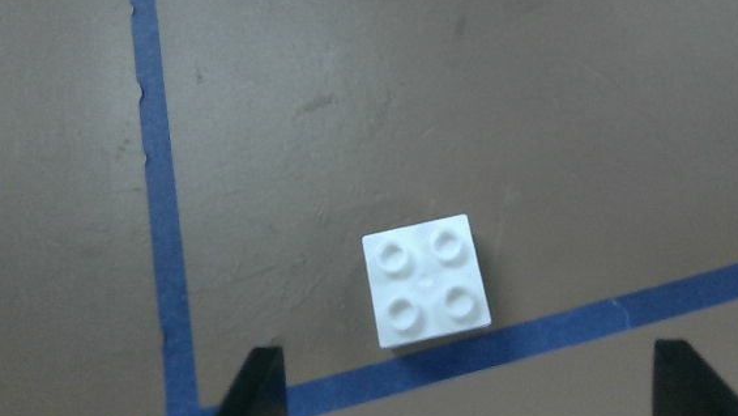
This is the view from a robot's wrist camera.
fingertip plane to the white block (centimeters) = 1.3
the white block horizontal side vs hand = left
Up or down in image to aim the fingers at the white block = up
